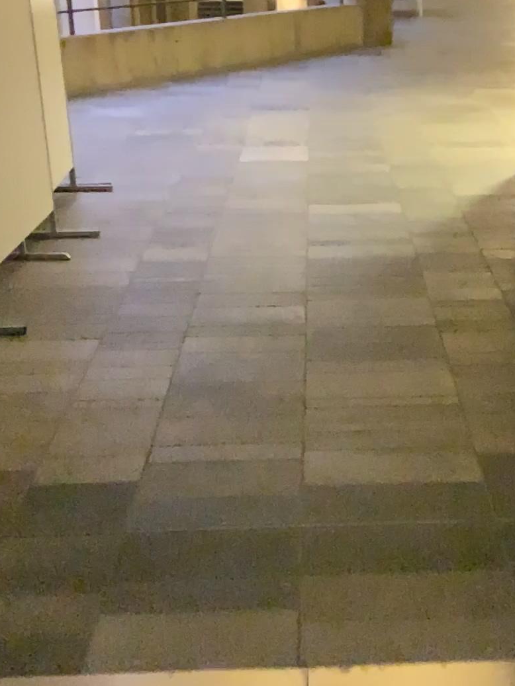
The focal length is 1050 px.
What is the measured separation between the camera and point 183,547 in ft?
8.72

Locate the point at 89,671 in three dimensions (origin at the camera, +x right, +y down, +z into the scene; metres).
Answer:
(-0.35, 0.68, 2.26)

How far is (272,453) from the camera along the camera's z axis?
10.1 feet

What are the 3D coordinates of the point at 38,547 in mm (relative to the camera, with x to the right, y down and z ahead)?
(-535, 503, 2684)

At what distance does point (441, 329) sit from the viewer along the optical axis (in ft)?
12.7

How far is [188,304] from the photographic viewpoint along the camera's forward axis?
4.22m

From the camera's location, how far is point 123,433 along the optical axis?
324 centimetres

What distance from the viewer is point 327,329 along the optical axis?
3920mm

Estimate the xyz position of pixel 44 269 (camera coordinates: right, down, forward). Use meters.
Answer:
(-0.93, -0.32, 4.66)

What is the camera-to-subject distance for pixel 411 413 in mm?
3270

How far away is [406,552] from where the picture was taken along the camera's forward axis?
8.48ft

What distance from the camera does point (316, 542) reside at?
2.65 m
